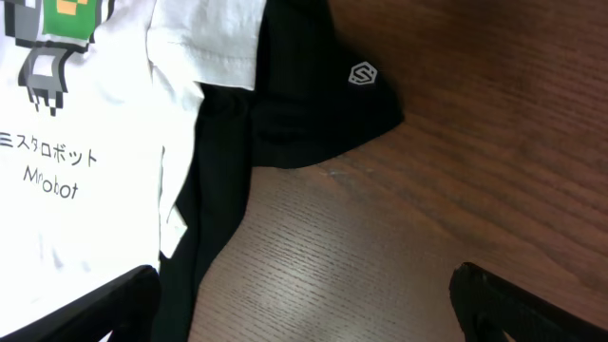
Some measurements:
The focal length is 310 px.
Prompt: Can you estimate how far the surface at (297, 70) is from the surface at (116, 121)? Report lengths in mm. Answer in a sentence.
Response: The estimated distance from the surface at (297, 70) to the surface at (116, 121) is 136 millimetres.

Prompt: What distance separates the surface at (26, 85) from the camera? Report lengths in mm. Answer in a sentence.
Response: From where the picture was taken, the surface at (26, 85) is about 243 millimetres away.

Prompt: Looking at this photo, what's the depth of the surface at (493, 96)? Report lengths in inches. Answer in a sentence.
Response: The surface at (493, 96) appears at a camera distance of 8.0 inches.

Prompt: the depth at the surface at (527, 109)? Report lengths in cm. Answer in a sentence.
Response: From where the picture was taken, the surface at (527, 109) is about 20.0 centimetres away.

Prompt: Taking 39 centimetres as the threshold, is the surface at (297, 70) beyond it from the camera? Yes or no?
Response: No.

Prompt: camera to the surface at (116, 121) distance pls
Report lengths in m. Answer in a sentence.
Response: The distance from the camera to the surface at (116, 121) is 0.221 metres.

